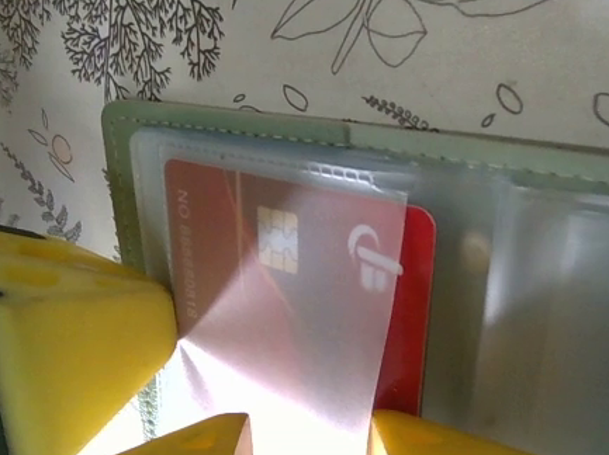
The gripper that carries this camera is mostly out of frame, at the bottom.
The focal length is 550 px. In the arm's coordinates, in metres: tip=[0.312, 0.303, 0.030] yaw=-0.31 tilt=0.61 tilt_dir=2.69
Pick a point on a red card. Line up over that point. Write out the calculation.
Red card: at (411, 313)
Spot straight below the gripper: (344, 400)
Error right in the image ≈ 0.011 m
Error up in the image ≈ 0.021 m
Image right, in the arm's axes = (cos(yaw), sin(yaw)) = (cos(-0.31), sin(-0.31)) = (0.952, -0.305)
Image up, in the arm's axes = (-sin(yaw), cos(yaw)) = (0.305, 0.952)
Move = error right × image right + error up × image up = 0.011 × (0.952, -0.305) + 0.021 × (0.305, 0.952) = (0.017, 0.017) m
New position = tip + move = (0.312, 0.303) + (0.017, 0.017) = (0.329, 0.320) m
Distance to move = √(0.017² + 0.017²) = 0.024 m
Already lined up (within 0.02 m)? 0.024 ≥ 0.02, so no
